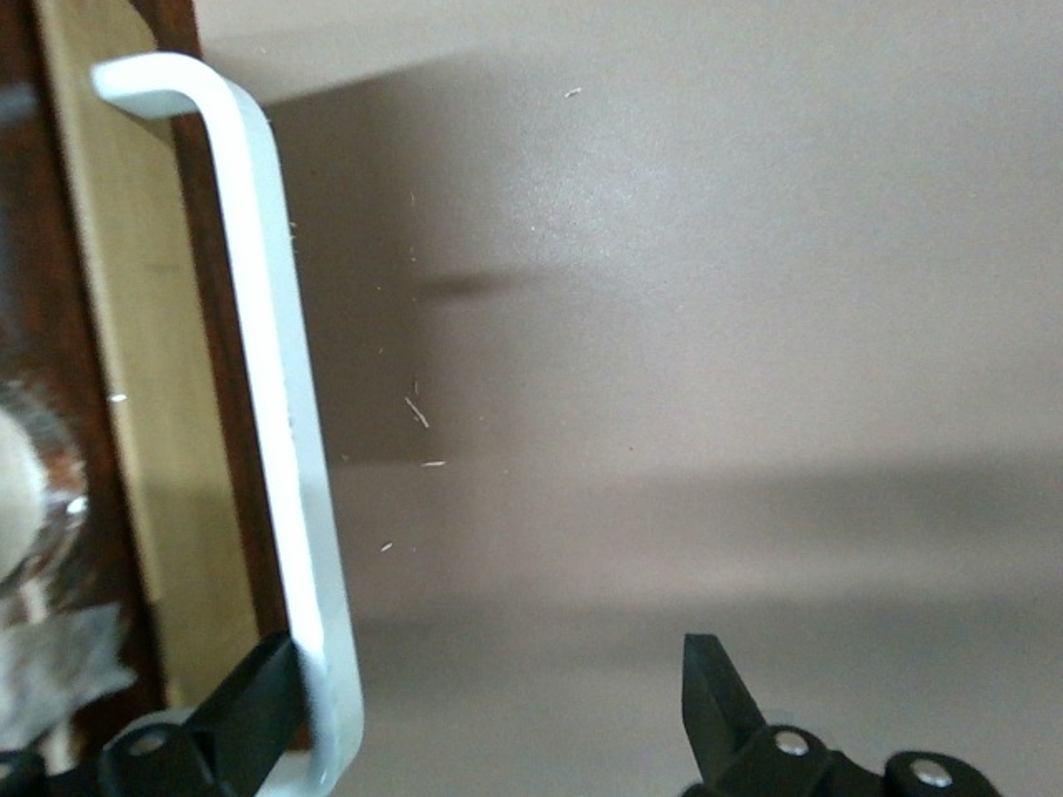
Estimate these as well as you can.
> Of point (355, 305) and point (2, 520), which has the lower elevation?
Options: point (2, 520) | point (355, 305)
point (355, 305)
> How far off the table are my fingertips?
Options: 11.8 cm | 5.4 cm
11.8 cm
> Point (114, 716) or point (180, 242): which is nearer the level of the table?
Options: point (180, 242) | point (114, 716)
point (180, 242)
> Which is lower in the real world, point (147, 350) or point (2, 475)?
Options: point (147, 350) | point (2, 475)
point (147, 350)
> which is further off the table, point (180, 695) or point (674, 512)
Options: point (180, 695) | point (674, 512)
point (180, 695)
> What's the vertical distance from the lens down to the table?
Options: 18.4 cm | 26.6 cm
26.6 cm
